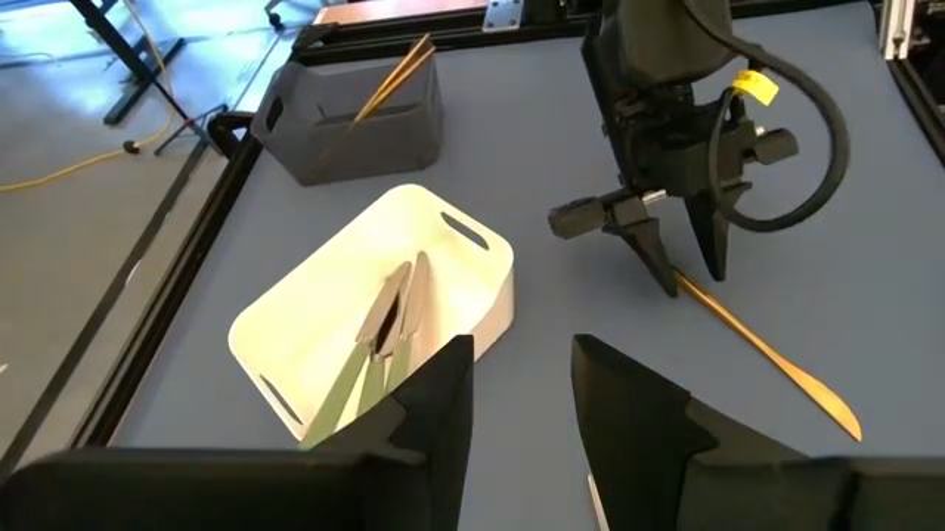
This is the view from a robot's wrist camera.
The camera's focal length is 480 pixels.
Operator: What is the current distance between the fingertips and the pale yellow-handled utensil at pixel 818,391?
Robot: roughly 32.1 cm
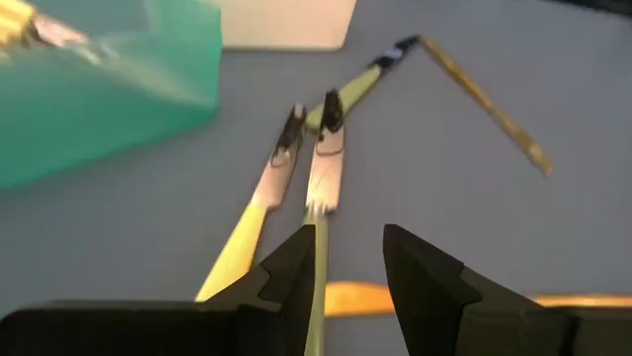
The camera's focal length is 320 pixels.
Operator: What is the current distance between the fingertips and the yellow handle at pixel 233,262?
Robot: roughly 6.1 cm
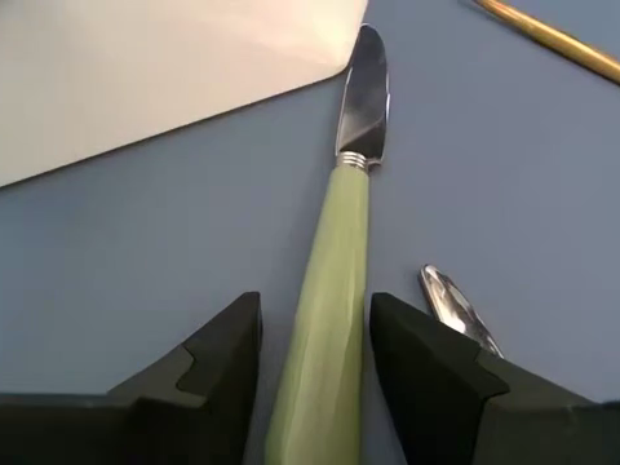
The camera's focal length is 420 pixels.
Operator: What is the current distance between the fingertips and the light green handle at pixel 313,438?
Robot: roughly 3.7 cm
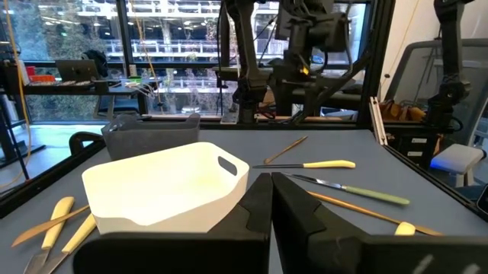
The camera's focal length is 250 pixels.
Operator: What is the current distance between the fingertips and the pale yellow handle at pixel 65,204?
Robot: roughly 39.7 cm
